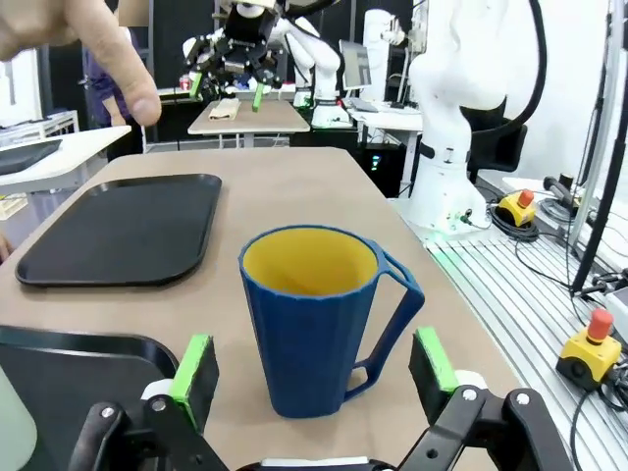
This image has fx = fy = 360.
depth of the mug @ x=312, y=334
Maybe 17.9 cm.
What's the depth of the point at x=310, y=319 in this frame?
17.3 cm, roughly.
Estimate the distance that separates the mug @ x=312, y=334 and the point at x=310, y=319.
approx 1.1 cm
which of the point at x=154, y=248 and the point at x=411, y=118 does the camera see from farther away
Probably the point at x=411, y=118.
